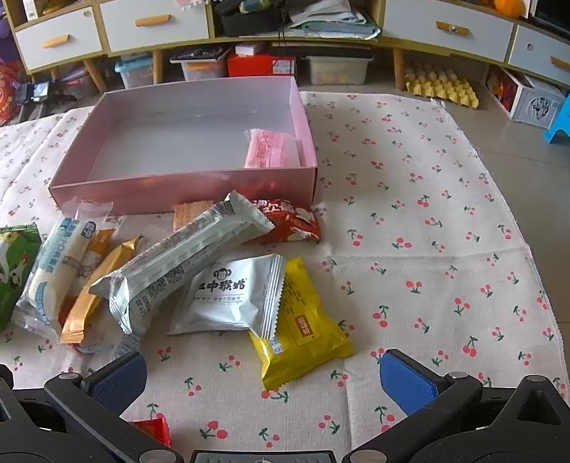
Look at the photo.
In terms of distance from the camera, does the surface at [369, 76] exceed the surface at [285, 318]? (yes/no) -> Yes
In terms of distance from the camera, does the surface at [104, 293] exceed the surface at [517, 58]? (yes/no) -> No
In terms of distance from the camera, does the surface at [184, 82] exceed the surface at [291, 307]? (yes/no) -> Yes
How far into the scene is the surface at [34, 277], counting from the camera? -> About 9.3in
